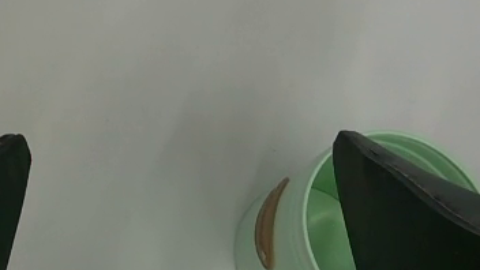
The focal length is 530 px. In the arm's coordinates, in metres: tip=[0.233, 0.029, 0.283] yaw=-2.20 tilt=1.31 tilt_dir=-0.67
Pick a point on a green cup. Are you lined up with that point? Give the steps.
Green cup: at (295, 261)
Going straight down, the gripper lands at: (132, 256)
Gap right in the image ≈ 0.080 m
Gap up in the image ≈ -0.015 m
Image right, in the arm's axes = (cos(yaw), sin(yaw)) = (cos(-2.20), sin(-2.20)) = (-0.589, -0.808)
Image up, in the arm's axes = (-sin(yaw), cos(yaw)) = (0.808, -0.589)
Move = gap right × image right + gap up × image up = 0.080 × (-0.589, -0.808) + (-0.015) × (0.808, -0.589) = (-0.059, -0.056) m
Goal = tip + move = (0.233, 0.029) + (-0.059, -0.056) = (0.174, -0.027) m
Length of the move = √((-0.059)² + (-0.056)²) = 0.081 m
Lined up (within 0.02 m)? 0.081 ≥ 0.02, so no
